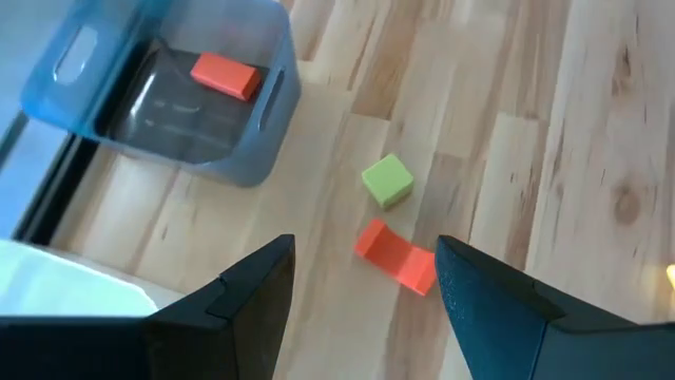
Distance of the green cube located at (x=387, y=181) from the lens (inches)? approximately 10.5 in
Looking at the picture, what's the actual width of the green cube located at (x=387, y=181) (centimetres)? approximately 3.3 cm
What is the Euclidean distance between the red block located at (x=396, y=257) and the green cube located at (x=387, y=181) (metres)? approximately 0.059 m
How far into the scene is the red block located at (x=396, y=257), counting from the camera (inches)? approximately 10.4 in
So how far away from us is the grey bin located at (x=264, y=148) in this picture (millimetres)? approximately 274 mm
